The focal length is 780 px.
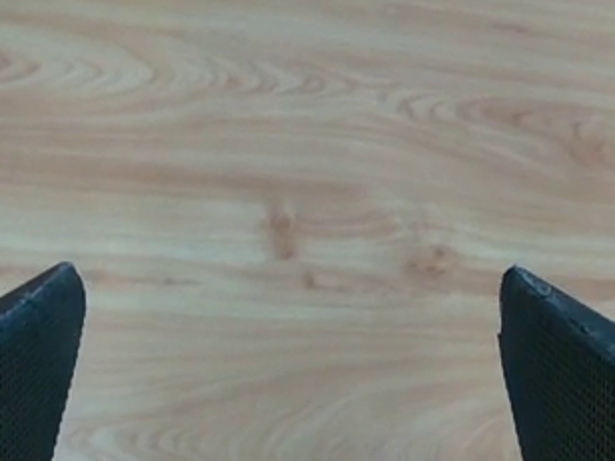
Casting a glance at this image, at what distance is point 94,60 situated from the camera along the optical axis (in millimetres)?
450

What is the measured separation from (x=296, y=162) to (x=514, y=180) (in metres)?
0.134

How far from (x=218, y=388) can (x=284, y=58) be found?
202 mm

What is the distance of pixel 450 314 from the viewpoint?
43.7cm

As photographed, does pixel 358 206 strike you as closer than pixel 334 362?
No

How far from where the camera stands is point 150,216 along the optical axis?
16.72 inches

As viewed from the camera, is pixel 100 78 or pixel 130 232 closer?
pixel 130 232

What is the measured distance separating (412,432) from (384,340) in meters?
0.049

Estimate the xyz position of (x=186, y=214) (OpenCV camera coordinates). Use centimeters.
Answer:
(-6.7, -0.9, 42.9)

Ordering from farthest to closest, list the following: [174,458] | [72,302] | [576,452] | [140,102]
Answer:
[140,102]
[174,458]
[72,302]
[576,452]

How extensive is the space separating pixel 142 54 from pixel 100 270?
13.5 cm

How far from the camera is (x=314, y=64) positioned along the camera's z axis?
476 millimetres

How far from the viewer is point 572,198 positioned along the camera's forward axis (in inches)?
18.80

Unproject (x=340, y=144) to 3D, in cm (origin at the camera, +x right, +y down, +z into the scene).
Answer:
(1.9, -5.1, 46.1)

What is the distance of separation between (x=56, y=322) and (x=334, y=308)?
0.981 feet

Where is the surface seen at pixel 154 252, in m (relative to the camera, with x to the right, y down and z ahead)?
(-0.082, 0.011, 0.419)

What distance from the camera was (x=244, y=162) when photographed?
44.6 centimetres

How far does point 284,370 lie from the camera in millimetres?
410

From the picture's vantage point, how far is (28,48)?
0.445 m

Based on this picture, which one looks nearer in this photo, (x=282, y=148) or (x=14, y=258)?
(x=14, y=258)

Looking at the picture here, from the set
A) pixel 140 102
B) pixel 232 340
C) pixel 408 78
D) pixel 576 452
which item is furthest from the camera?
pixel 408 78

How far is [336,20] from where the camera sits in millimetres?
490

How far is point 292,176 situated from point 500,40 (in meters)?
0.176
